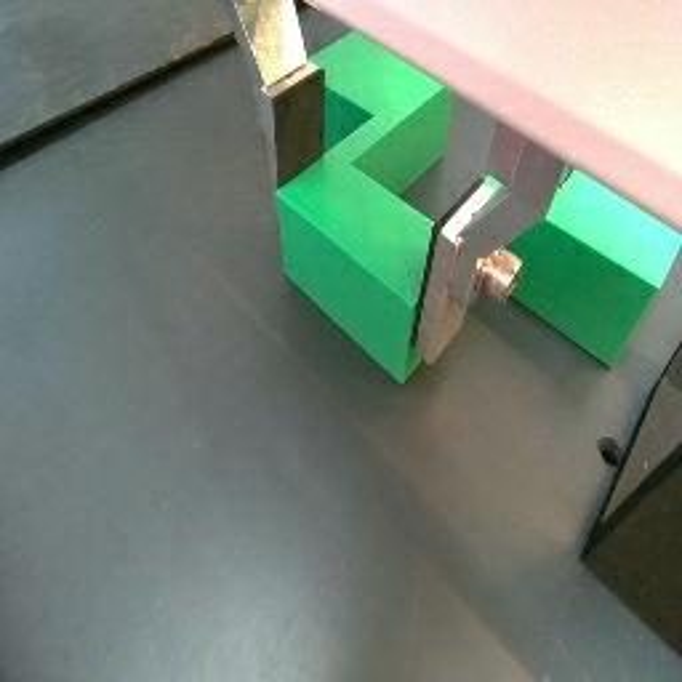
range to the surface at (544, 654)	10.3 cm
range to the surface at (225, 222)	18.6 cm
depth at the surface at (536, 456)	12.9 cm
